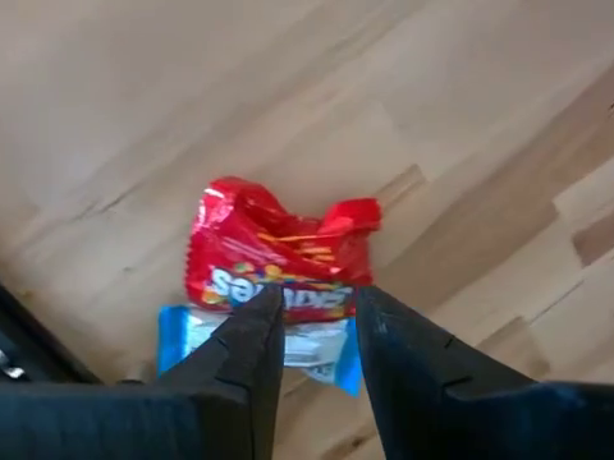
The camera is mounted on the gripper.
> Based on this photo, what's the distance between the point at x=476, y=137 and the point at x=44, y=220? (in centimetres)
about 19.0 centimetres
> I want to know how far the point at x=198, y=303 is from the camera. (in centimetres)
about 17.6 centimetres
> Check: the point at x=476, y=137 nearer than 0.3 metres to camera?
yes
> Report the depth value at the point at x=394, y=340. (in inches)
about 3.1 inches
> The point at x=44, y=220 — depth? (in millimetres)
about 164 millimetres
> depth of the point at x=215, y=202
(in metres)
about 0.162 metres
